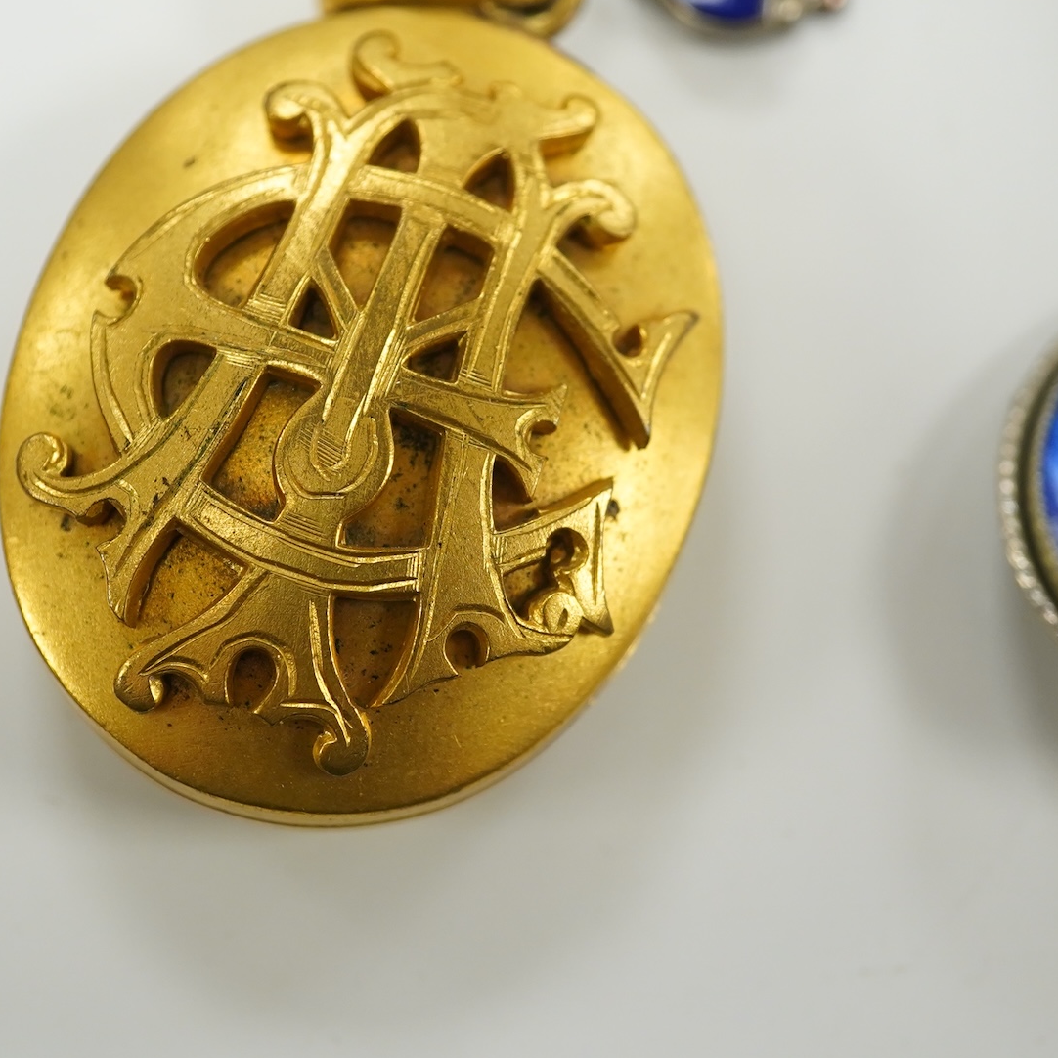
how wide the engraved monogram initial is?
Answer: 3.5 cm.
